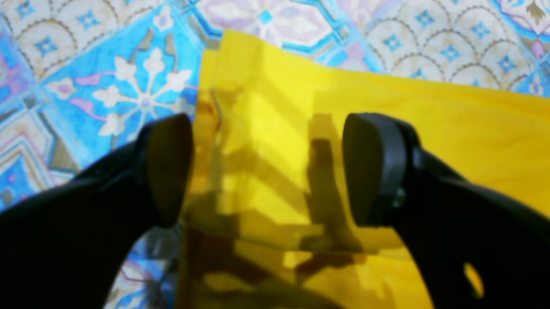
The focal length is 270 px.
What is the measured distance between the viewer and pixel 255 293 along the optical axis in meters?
0.138

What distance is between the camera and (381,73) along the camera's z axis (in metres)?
0.171

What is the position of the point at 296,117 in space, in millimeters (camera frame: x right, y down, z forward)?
(12, -21, 147)

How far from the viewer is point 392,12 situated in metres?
0.174

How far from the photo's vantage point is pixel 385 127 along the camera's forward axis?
0.255 feet

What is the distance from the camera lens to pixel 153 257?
15.7 centimetres

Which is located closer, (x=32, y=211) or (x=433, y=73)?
(x=32, y=211)

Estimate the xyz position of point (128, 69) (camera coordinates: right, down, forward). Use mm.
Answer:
(-90, -52, 164)

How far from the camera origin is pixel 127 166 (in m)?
0.072

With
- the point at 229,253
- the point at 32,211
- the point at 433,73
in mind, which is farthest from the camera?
the point at 433,73

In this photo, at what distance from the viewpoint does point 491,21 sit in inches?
6.97

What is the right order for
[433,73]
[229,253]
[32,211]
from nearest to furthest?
[32,211] → [229,253] → [433,73]

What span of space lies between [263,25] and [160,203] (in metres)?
0.136

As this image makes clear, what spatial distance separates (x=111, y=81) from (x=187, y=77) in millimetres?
46

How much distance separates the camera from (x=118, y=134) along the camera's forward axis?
0.161 m

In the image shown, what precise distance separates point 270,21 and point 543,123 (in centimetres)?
18.6

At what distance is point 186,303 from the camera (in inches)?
5.36

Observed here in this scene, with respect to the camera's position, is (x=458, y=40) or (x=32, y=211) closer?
(x=32, y=211)

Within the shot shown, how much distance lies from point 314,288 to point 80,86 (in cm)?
17.8

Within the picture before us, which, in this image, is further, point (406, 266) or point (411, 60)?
point (411, 60)

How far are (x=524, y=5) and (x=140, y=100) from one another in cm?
26.4

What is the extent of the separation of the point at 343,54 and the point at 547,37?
144mm

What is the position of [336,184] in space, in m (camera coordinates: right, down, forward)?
(0.033, 0.016, 0.144)
